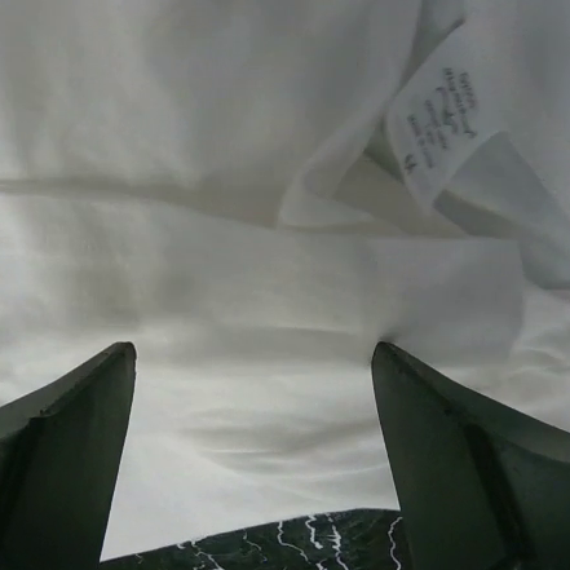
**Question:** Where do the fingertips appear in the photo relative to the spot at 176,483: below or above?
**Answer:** above

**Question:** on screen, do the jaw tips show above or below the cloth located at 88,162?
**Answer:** below

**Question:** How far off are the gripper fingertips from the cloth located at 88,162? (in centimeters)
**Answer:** about 7.3 cm

